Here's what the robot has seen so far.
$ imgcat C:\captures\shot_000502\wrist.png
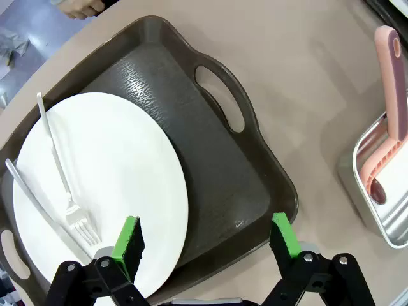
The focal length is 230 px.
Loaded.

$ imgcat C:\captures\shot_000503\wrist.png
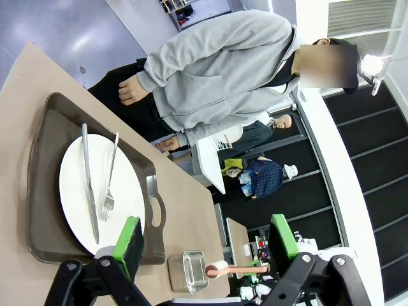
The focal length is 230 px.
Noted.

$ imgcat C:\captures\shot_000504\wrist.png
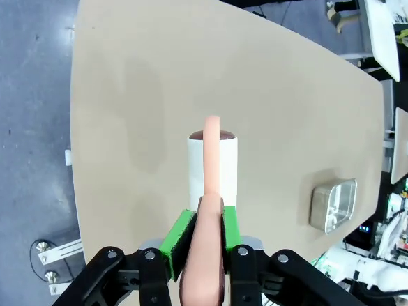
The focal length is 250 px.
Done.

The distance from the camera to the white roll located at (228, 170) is twenty centimetres.
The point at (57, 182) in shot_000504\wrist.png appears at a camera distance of ninety-six centimetres.
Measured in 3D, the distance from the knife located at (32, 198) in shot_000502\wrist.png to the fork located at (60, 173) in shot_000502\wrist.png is seven centimetres.
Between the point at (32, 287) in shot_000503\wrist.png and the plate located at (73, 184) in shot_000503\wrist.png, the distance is nineteen centimetres.
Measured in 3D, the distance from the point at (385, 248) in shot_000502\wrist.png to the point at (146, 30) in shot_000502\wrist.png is forty centimetres.
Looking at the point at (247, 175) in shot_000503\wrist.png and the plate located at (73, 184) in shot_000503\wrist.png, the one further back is the point at (247, 175) in shot_000503\wrist.png.
